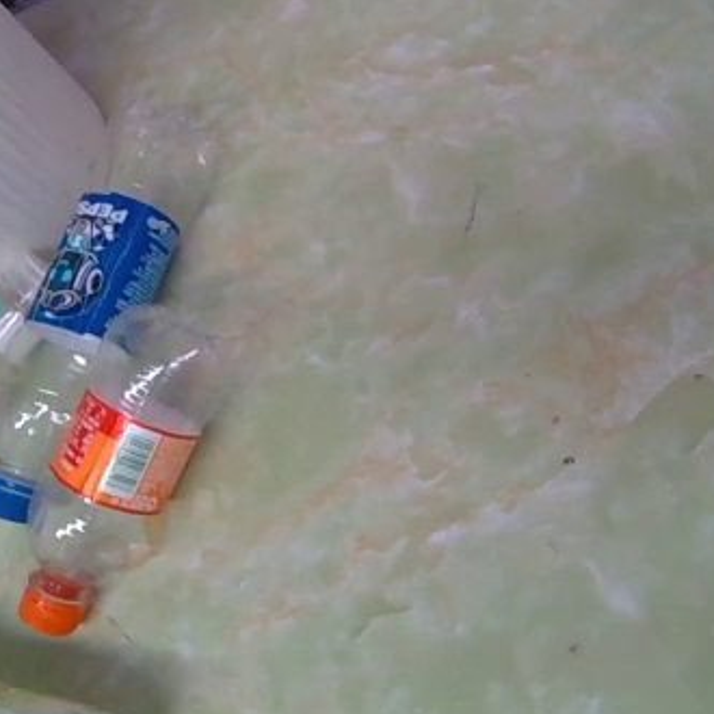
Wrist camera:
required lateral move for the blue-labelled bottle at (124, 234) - Left.
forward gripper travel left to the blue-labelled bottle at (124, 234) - 34 centimeters.
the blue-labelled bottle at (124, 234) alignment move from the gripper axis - 13 centimeters to the left / 9 centimeters down.
